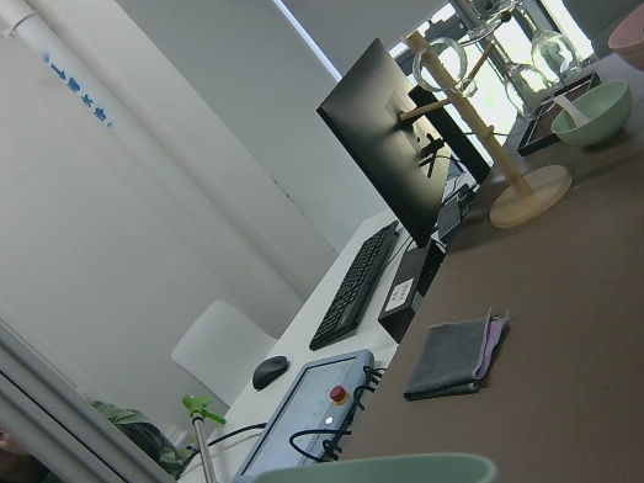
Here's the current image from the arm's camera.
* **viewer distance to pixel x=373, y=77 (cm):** 121.5
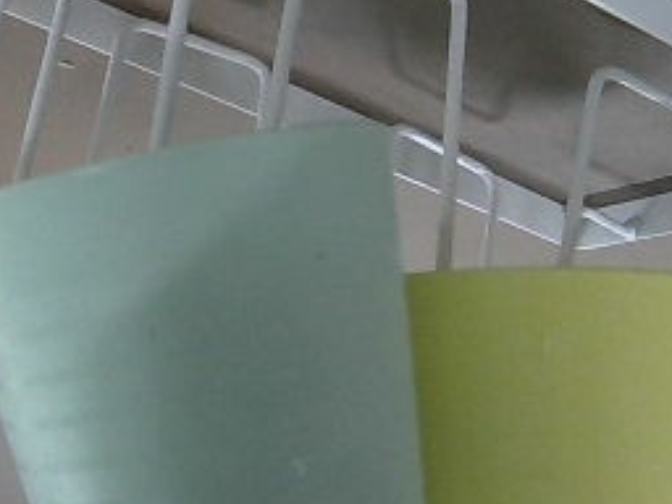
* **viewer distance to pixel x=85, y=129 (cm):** 43.8
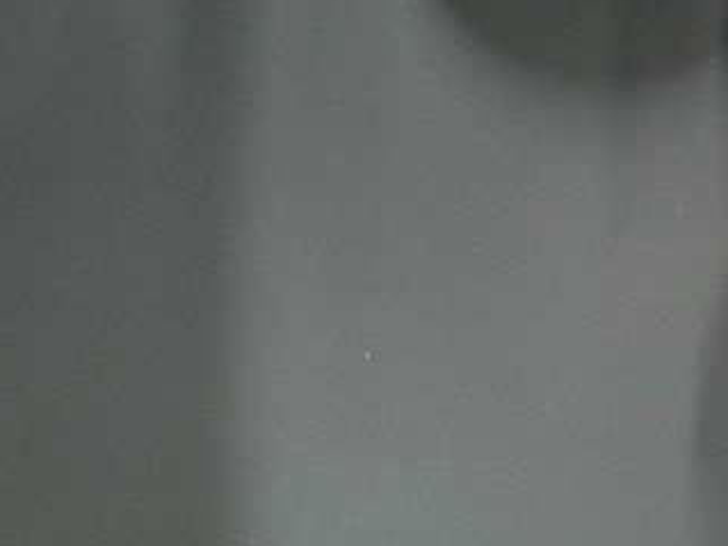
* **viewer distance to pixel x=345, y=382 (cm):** 35.2
